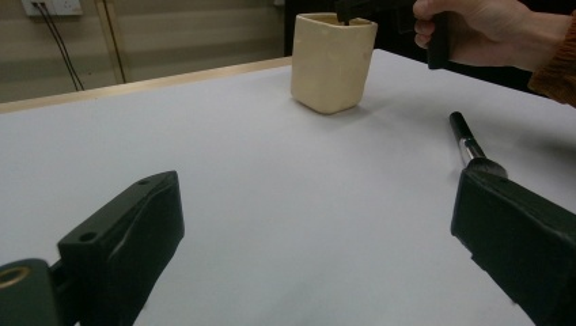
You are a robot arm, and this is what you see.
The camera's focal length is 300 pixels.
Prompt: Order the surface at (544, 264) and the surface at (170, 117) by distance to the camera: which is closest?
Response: surface at (544, 264)

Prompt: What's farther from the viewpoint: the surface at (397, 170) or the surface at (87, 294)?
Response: surface at (397, 170)

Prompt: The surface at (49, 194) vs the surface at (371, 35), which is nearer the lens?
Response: surface at (49, 194)

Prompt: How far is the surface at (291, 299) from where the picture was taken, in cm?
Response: 17.7

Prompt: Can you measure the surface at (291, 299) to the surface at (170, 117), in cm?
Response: 26.2

